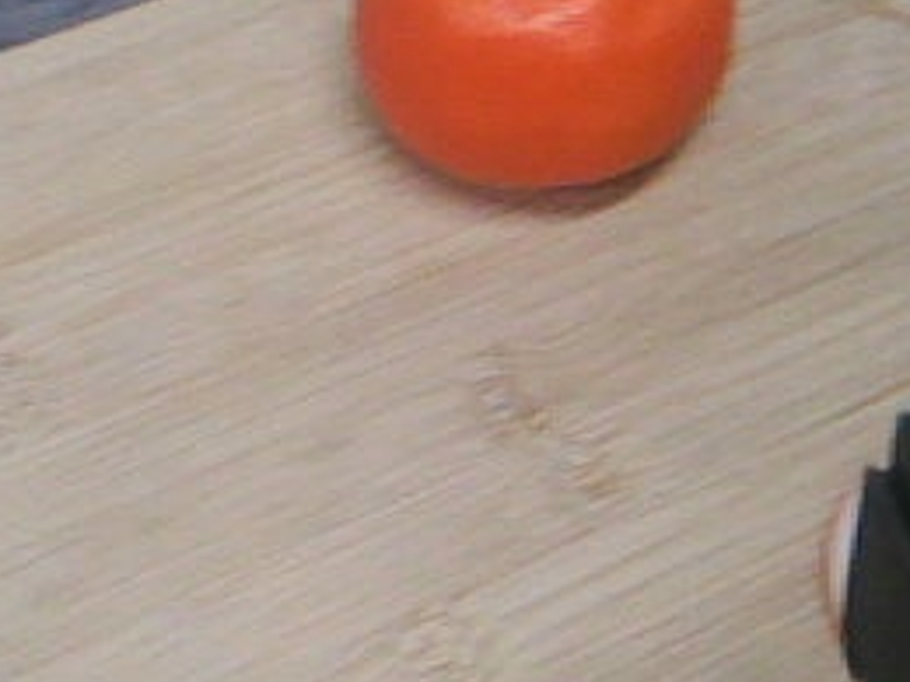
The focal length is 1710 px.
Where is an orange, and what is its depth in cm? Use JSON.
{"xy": [544, 8], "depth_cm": 29.0}
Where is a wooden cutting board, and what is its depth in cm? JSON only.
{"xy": [246, 557], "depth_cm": 27.7}
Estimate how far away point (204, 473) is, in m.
0.288
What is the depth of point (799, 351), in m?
0.297
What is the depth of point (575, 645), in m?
0.265
